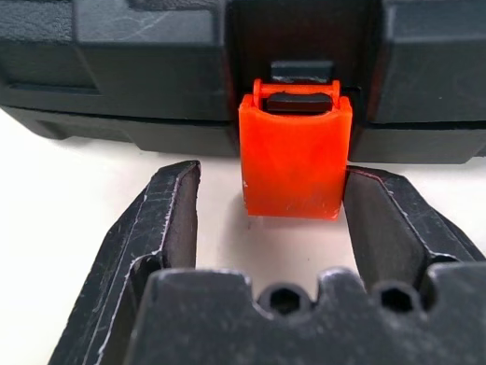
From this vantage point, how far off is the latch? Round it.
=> 10 centimetres
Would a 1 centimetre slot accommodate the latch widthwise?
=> no
